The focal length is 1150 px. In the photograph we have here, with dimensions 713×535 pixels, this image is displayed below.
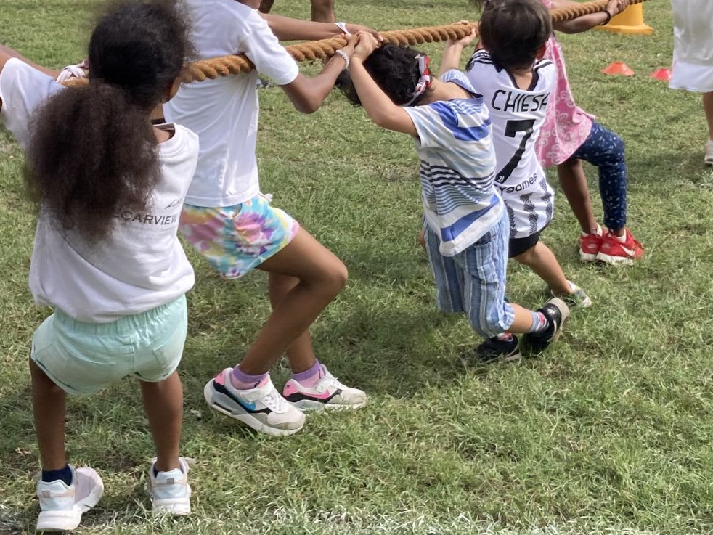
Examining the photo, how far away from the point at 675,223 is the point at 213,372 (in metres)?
2.72

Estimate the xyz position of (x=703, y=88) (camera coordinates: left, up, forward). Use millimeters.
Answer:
(-1923, 998, 6314)

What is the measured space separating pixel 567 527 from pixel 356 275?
192 centimetres

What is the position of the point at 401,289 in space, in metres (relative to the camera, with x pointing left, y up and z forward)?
(-0.19, -0.09, 4.96)

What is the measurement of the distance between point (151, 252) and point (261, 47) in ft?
2.58

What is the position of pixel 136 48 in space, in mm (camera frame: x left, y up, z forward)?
(524, 524, 2698)

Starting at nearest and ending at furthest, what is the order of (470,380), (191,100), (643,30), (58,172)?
(58,172) < (191,100) < (470,380) < (643,30)

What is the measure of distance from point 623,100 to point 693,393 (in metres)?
4.28

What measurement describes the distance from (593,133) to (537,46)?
113 cm

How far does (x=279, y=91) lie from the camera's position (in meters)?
8.38

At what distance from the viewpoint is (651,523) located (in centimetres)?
342

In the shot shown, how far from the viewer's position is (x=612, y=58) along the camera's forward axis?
30.8 ft

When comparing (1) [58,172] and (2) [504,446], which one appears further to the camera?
(2) [504,446]

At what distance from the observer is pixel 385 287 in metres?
4.97

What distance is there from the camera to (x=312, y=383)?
3.98 meters

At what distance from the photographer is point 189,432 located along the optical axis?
3.82m

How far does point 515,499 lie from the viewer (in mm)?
3521

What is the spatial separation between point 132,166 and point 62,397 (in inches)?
31.8

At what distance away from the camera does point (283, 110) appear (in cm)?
751

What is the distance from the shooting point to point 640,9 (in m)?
10.8

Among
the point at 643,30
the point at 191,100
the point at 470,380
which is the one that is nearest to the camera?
the point at 191,100

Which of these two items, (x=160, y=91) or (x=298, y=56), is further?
(x=298, y=56)

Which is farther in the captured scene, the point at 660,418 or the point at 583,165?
the point at 583,165
